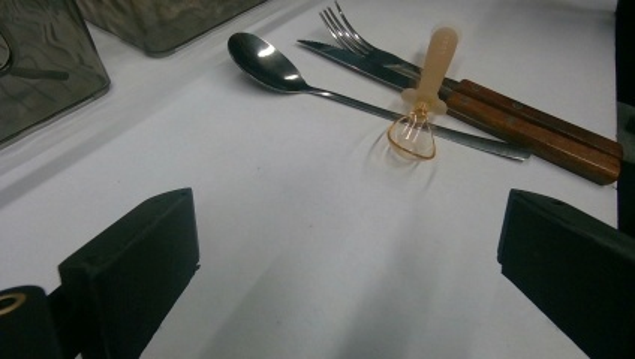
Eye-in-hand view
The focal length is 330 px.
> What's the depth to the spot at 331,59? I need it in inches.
The camera is 8.8 inches from the spot at 331,59.
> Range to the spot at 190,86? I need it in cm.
I'd say 19.1 centimetres.
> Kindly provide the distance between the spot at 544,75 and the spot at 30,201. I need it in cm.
Estimated: 32.4 centimetres.
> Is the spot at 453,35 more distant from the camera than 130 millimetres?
Yes
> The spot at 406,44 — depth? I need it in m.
Its depth is about 0.250 metres.
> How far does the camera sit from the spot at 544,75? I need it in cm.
Approximately 24.4 centimetres.
